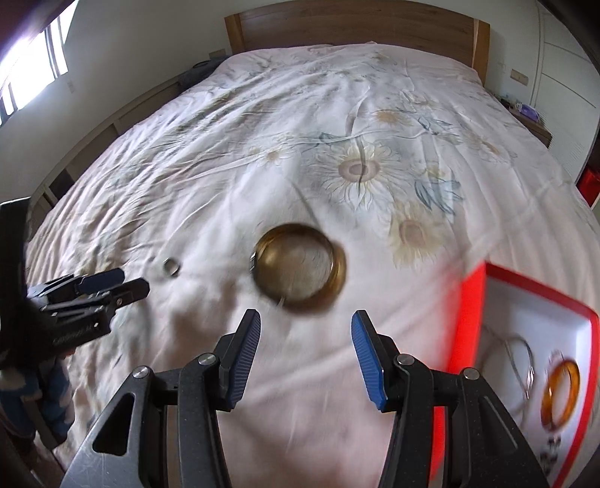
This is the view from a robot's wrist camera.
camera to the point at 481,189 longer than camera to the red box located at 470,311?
Yes
